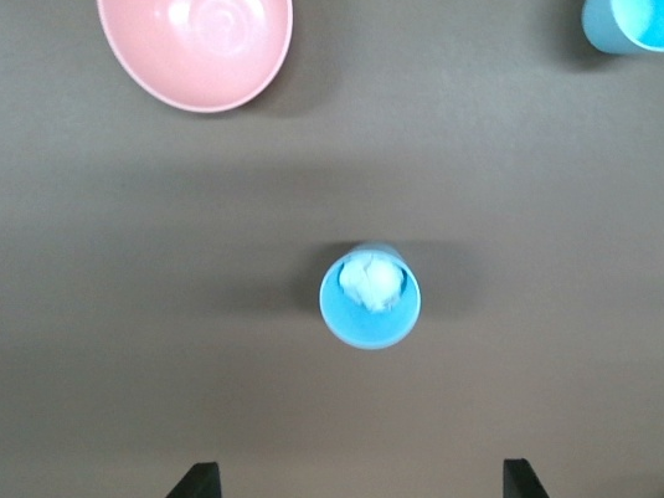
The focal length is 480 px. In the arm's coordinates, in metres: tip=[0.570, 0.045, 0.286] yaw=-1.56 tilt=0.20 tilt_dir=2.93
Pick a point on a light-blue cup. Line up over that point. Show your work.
Light-blue cup: at (663, 29)
Going straight down, the gripper lands at: (392, 266)
Offset right in the image ~ 0.203 m
Offset up in the image ~ 0.182 m
Image right, in the arm's axes = (cos(yaw), sin(yaw)) = (cos(-1.56), sin(-1.56)) = (0.011, -1.000)
Image up, in the arm's axes = (-sin(yaw), cos(yaw)) = (1.000, 0.011)
Move = offset right * image right + offset up * image up = 0.203 * (0.011, -1.000) + 0.182 * (1.000, 0.011) = (0.184, -0.201) m
Target = tip + move = (0.570, 0.045) + (0.184, -0.201) = (0.754, -0.156) m
Distance to move = sqrt(0.184**2 + (-0.201)**2) = 0.273 m
Lined up before the move (within 0.02 m)? 0.273 >= 0.02, so no
